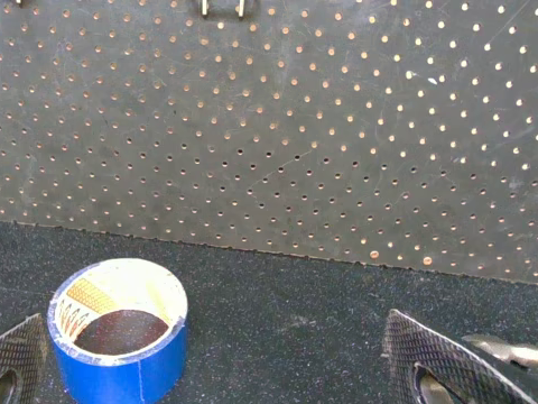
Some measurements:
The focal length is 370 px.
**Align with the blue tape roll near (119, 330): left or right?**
left

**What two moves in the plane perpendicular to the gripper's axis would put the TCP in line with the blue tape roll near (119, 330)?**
Left: 7.7 cm / down: 14.5 cm

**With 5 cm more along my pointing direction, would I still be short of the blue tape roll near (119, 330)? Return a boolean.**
True

